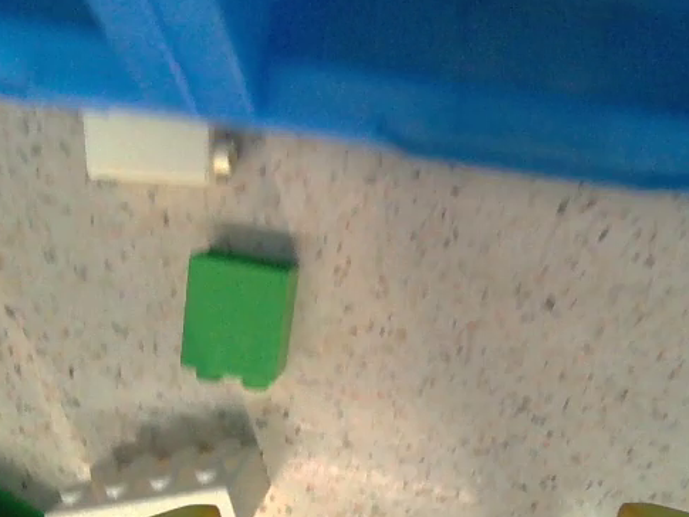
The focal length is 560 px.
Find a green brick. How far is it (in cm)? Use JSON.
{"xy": [239, 318], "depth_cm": 17.7}
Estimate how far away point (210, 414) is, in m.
0.202
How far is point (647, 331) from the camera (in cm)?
18.7
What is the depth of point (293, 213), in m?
0.184
